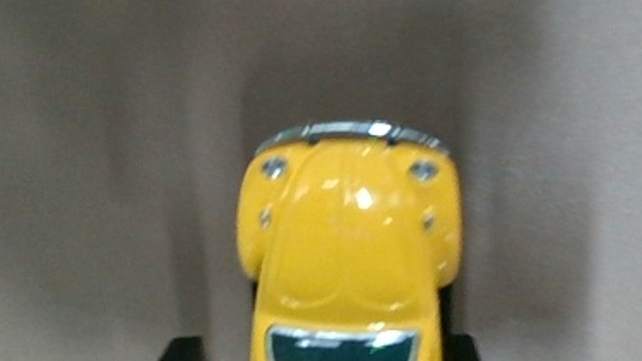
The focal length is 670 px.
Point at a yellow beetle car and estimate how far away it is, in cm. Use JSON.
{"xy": [350, 206], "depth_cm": 12.6}
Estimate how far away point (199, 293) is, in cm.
15.8
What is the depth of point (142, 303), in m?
0.159
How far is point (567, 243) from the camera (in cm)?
15.2
